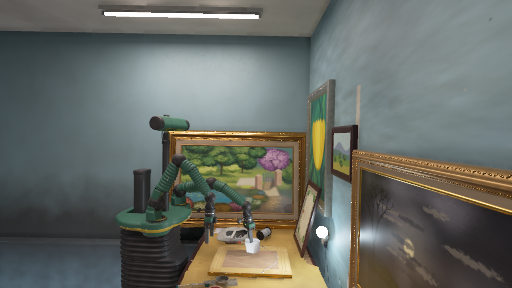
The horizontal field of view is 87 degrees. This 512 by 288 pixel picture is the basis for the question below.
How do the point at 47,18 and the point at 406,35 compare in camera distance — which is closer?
the point at 406,35

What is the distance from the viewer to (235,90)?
262.4 centimetres

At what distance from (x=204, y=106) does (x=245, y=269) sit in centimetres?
153.6

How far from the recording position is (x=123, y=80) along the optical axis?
8.602 feet

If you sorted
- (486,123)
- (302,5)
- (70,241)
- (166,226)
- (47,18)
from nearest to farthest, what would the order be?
(486,123) → (166,226) → (302,5) → (47,18) → (70,241)

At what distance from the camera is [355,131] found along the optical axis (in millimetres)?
1347

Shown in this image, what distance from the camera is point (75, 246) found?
256.2 centimetres

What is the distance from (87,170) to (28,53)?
126.0 cm

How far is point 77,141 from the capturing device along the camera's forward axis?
264.0 cm

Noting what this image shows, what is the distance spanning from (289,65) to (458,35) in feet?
6.560

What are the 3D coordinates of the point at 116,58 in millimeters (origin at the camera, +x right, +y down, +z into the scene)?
(-1348, -826, 2616)

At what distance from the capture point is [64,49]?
102.89 inches

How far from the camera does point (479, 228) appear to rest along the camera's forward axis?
0.583 m

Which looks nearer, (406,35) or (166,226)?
(406,35)

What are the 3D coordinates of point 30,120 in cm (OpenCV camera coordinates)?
(-219.5, -22.9, 263.4)

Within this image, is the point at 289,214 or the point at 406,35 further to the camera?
the point at 289,214

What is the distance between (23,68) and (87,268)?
6.630ft

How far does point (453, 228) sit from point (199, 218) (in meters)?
2.183

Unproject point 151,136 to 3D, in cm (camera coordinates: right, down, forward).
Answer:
(-101.8, -7.3, 263.8)

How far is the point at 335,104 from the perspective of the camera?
68.71 inches

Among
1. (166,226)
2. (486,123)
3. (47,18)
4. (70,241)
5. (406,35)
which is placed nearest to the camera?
(486,123)

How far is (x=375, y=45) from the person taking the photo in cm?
116.8

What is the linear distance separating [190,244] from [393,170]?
7.050 feet
